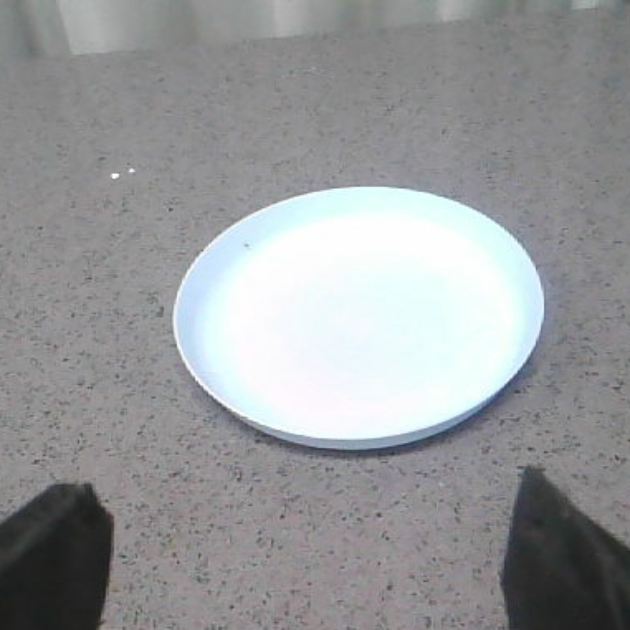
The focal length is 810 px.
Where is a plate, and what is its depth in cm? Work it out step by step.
Position in the image: (353, 318)
Edges: (174, 318), (541, 318)
Size in pixels = 541 - 174 = 367 px
Physical size ≈ 18.1 cm
Distance = focal length * physical size / size in pixels = 810 * 18.1 / 367 = 39.9 cm
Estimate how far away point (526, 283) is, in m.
0.408
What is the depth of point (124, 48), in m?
0.667
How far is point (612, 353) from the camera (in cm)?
39.0
